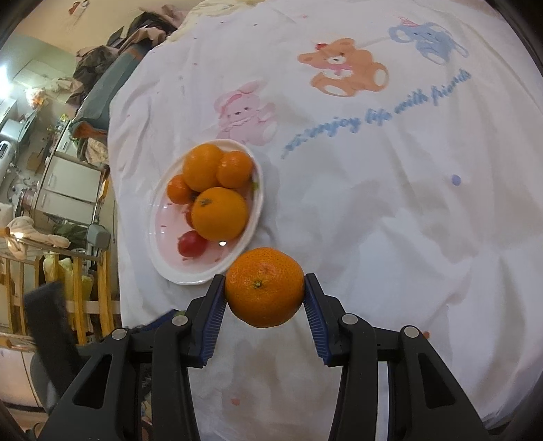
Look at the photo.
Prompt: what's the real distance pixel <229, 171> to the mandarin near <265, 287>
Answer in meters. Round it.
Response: 0.16 meters

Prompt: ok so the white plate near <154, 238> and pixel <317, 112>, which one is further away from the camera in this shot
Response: The white plate near <154, 238>

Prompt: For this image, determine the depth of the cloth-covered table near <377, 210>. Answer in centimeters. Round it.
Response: 17 centimeters

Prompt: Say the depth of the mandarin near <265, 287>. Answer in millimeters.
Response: 99 millimeters

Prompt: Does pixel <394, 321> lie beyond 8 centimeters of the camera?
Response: Yes

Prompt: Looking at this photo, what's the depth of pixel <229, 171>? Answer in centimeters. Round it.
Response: 22 centimeters

